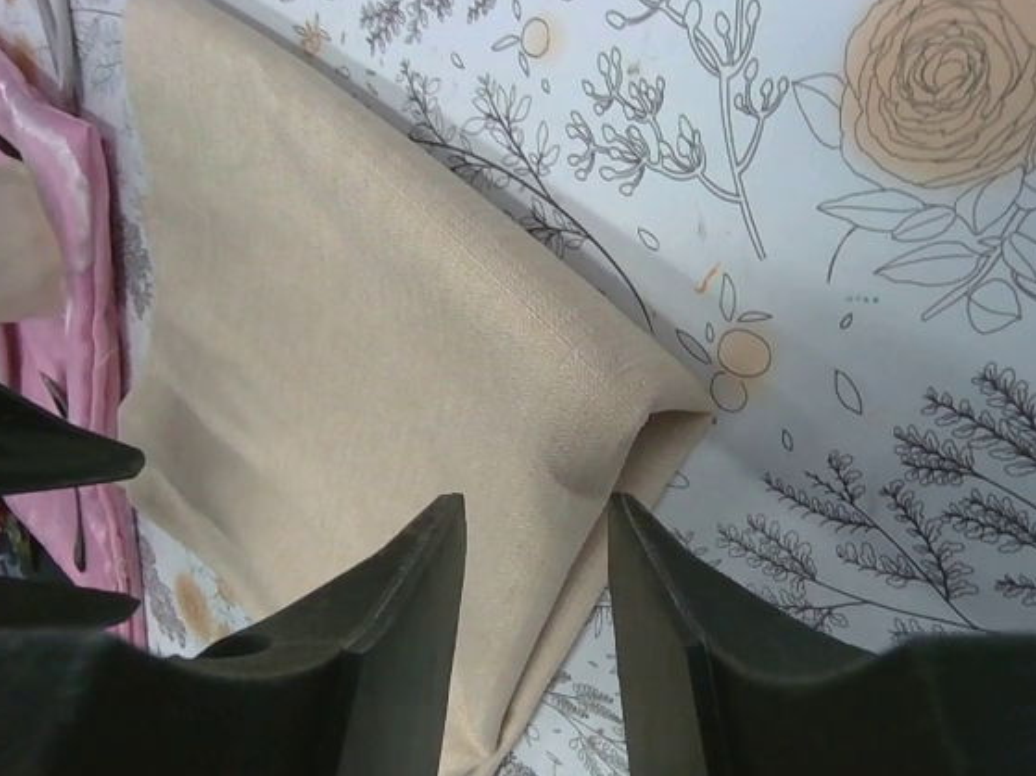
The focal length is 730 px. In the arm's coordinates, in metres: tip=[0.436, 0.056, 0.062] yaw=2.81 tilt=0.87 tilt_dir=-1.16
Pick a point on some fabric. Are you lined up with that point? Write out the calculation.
Fabric: at (4, 250)
Going straight down, the gripper lands at: (598, 480)
Gap right in the image ≈ -0.359 m
Gap up in the image ≈ 0.042 m
Image right, in the arm's axes = (cos(yaw), sin(yaw)) = (cos(2.81), sin(2.81)) = (-0.946, 0.326)
Image up, in the arm's axes = (-sin(yaw), cos(yaw)) = (-0.326, -0.946)
Move = gap right · image right + gap up · image up = -0.359 · (-0.946, 0.326) + 0.042 · (-0.326, -0.946) = (0.326, -0.157) m
Target = tip + move = (0.436, 0.056) + (0.326, -0.157) = (0.762, -0.101) m
Distance to move = √(0.326² + (-0.157)²) = 0.362 m
Lined up (within 0.02 m)? 0.362 ≥ 0.02, so no
